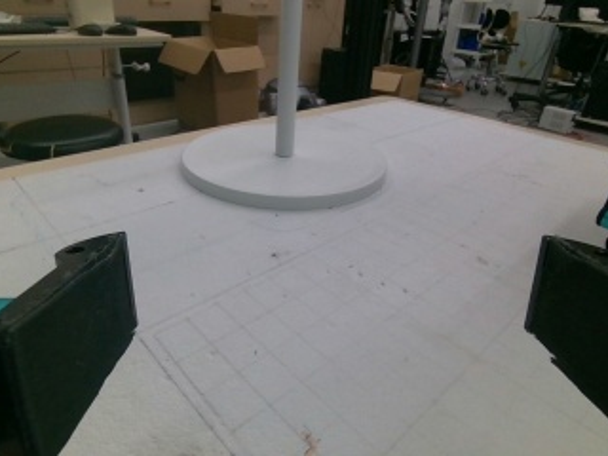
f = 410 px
The distance separating the surface at (63, 293) and the surface at (272, 137) is roughly 17.0 inches.
From the look of it, the surface at (2, 247) is 10.8 inches from the camera.
The range from the camera to the surface at (63, 293) is 2.5 inches.
The estimated depth of the surface at (164, 57) from the camera is 86.5 inches.
Ranking the surface at (373, 413) and the surface at (272, 137) by depth, the farther comes out as the surface at (272, 137).
